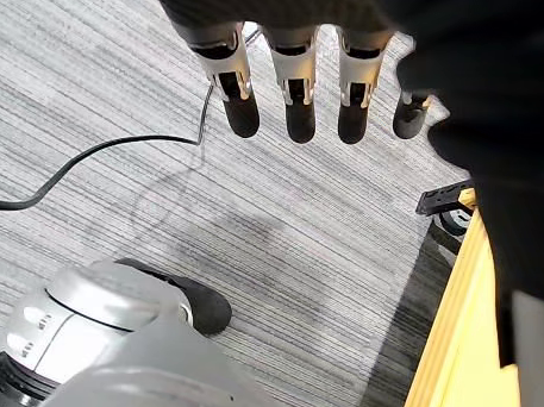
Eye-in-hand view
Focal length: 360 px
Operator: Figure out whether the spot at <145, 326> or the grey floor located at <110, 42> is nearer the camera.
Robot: the spot at <145, 326>
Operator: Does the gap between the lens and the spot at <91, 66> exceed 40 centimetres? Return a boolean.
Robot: true
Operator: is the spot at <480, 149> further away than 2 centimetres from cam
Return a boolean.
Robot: true
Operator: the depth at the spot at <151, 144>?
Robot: 58.1 centimetres
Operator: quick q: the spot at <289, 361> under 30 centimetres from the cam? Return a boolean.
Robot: false
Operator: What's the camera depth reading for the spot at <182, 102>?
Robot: 60.1 centimetres
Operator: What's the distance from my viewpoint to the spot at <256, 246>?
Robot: 60.6 centimetres
